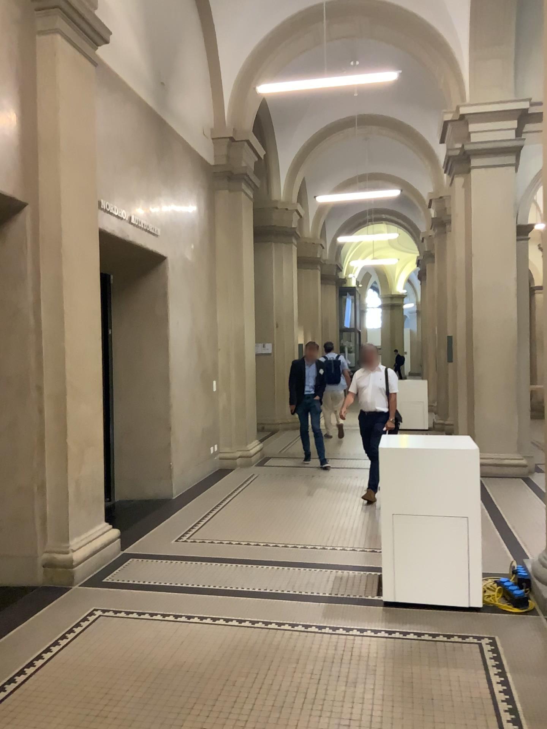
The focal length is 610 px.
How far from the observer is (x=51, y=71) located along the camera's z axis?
4.36 metres

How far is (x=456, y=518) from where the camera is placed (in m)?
3.74

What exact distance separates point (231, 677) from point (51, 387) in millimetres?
2337

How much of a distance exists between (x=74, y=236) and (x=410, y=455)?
2830 mm

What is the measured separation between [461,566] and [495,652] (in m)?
0.60

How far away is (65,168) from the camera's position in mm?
4391

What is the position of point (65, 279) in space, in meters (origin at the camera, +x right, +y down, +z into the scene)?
(-1.49, -0.56, 4.39)

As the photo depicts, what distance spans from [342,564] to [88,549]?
1.93 metres

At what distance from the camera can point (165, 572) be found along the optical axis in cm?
441

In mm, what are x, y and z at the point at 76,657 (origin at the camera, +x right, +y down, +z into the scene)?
(-1030, 1589, 3211)

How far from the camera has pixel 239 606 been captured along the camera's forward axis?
12.5ft

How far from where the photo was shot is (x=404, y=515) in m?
3.83

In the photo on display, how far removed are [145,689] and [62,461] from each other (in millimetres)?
1896

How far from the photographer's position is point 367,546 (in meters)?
4.85

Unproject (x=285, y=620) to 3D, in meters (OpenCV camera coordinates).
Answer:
(0.07, 1.57, 3.62)

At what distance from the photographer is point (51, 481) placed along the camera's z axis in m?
4.34

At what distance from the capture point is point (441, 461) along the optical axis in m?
3.76
